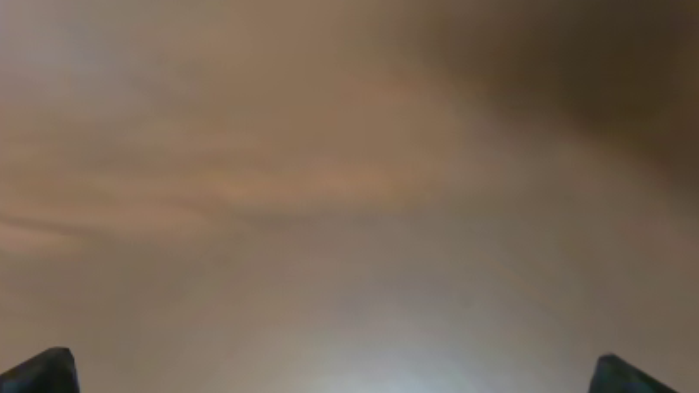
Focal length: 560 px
What's the distance from my viewpoint to pixel (424, 383)?
(A) 0.15 m
(B) 0.39 m
(C) 0.65 m
(D) 0.24 m
(D)
What depth does the camera see pixel (627, 248) at?
(A) 0.13 m
(B) 0.05 m
(C) 0.22 m
(D) 0.08 m
(C)
Can you measure pixel (687, 333) to pixel (30, 123)?
(A) 1.12 m
(B) 1.97 m
(C) 0.37 m
(D) 0.64 m
(C)
Does the camera see pixel (49, 101) from a shorter distance than pixel (687, 333)?
(A) Yes
(B) No
(B)
What's the camera depth reading for pixel (30, 123)?
(A) 0.11 m
(B) 0.20 m
(C) 0.07 m
(D) 0.34 m
(D)
Is distance camera to pixel (499, 78) smaller than 0.19 m?
(A) Yes
(B) No
(B)
